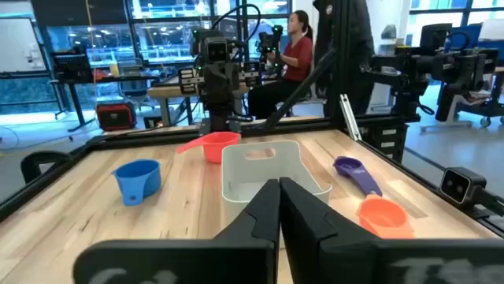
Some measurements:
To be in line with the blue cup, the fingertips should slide 0.210 meters to the left.
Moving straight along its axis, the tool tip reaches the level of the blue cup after 0.289 meters.
